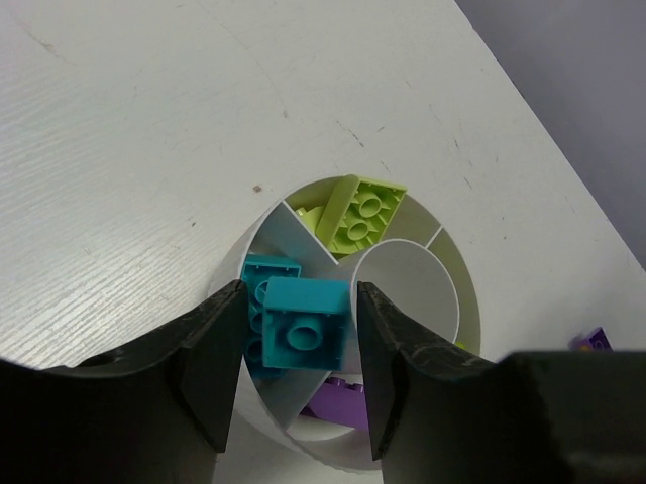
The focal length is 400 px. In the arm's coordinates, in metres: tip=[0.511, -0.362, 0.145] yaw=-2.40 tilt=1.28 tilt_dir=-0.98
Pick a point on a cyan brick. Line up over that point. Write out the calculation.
Cyan brick: at (304, 325)
Spot straight below the gripper: (294, 293)
Offset right in the picture ~ 0.005 m
Offset up in the picture ~ -0.013 m
Picture right, in the arm's axes = (cos(yaw), sin(yaw)) = (cos(-2.40), sin(-2.40)) = (-0.737, -0.675)
Picture up, in the arm's axes = (-sin(yaw), cos(yaw)) = (0.675, -0.737)
Move = offset right * picture right + offset up * picture up = 0.005 * (-0.737, -0.675) + (-0.013) * (0.675, -0.737) = (-0.012, 0.006) m
New position = tip + move = (0.511, -0.362) + (-0.012, 0.006) = (0.499, -0.356) m
Distance to move = sqrt((-0.012)**2 + 0.006**2) = 0.013 m
Lined up before the move (within 0.02 m)? 0.013 < 0.02, so yes
